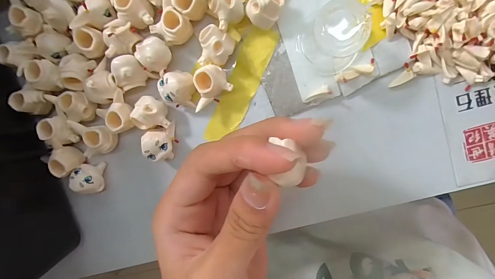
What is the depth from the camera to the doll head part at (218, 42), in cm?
15.9
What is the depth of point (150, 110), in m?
0.158
